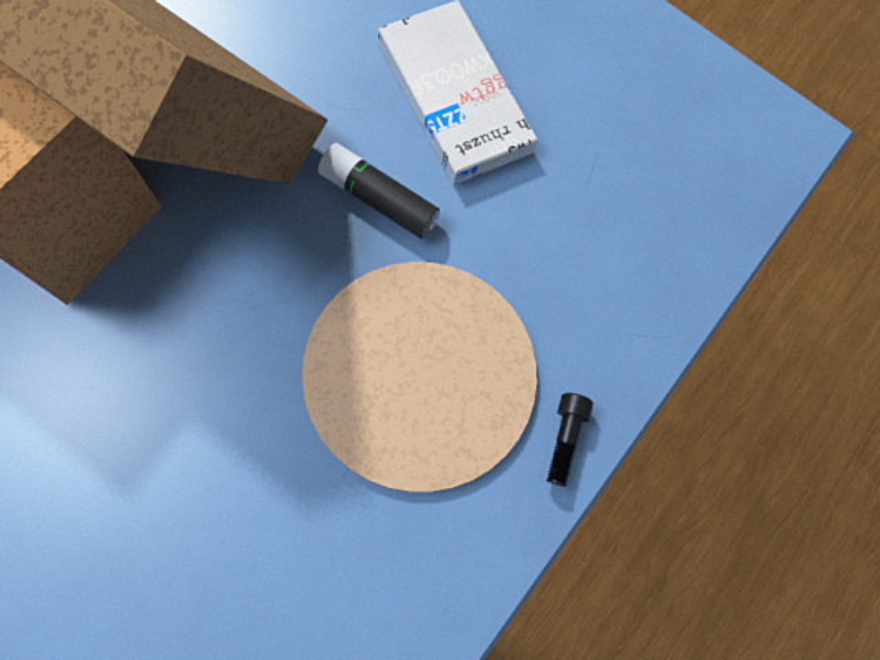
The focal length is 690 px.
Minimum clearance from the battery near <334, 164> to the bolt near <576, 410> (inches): 3.2 inches
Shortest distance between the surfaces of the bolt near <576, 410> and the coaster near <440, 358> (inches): 0.4 inches
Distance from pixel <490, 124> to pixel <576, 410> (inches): 4.8 inches
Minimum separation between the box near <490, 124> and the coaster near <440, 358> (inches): 1.5 inches
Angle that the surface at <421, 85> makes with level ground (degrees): 1 degree
